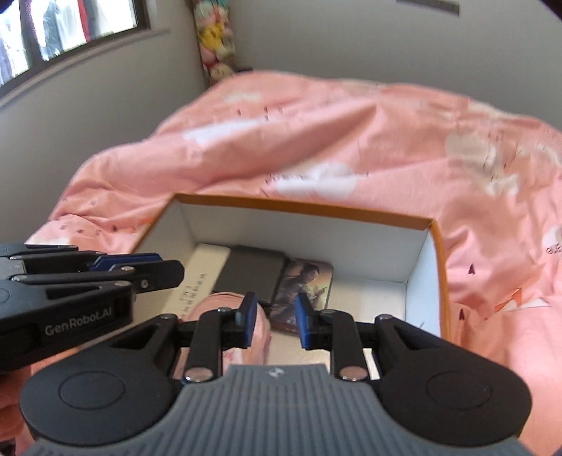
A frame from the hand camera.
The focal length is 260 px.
**Question:** Would you say the open box at 436,281 or the white flat case at 207,277 is farther from the camera?
**Answer:** The white flat case

**Question:** What's the length of the vector from the point at 368,294 to the open box at 436,281 (inches)?
**Answer:** 4.4 in

**Question:** I want the one farther from the camera, the point at 397,82 or the point at 470,269.
**Answer:** The point at 397,82

**Question:** Between the dark grey case at 253,277 and the point at 442,136, what's closest to the camera?
**Answer:** The dark grey case at 253,277

**Question:** distance camera the point at 410,201
Report lengths in inches.
**Answer:** 12.6 in

**Question:** Estimate depth: the point at 368,294. Report lengths in inches.
**Answer:** 12.1 in

**Question:** Estimate how far the dark grey case at 253,277 lies from the white flat case at 207,277 in the physical scene. Report lengths in inches.
**Answer:** 2.3 in

**Question:** How distant is the point at 166,189 from the point at 442,136 (inches)?
**Answer:** 20.6 in

